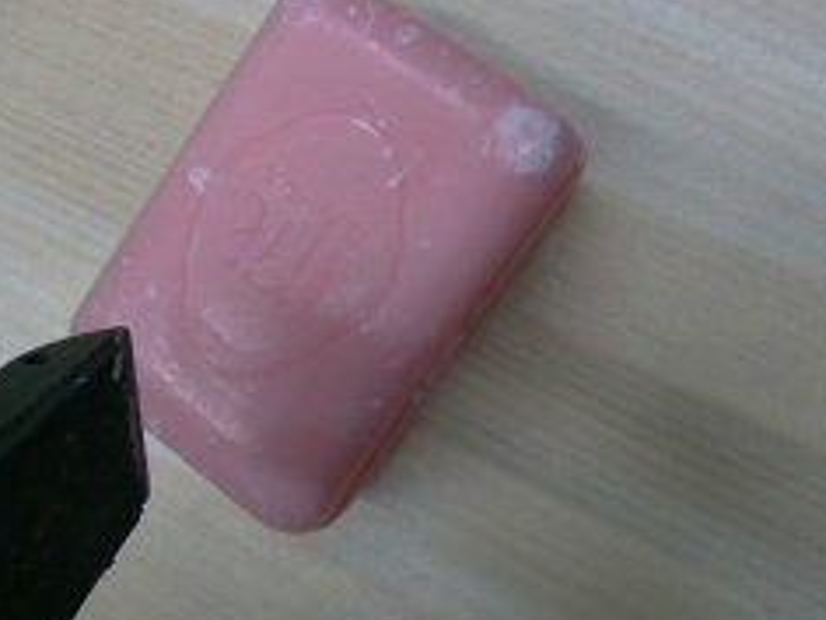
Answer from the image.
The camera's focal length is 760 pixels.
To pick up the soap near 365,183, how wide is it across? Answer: About 5.2 cm.
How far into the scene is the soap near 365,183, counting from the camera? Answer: The depth is 11.1 cm.
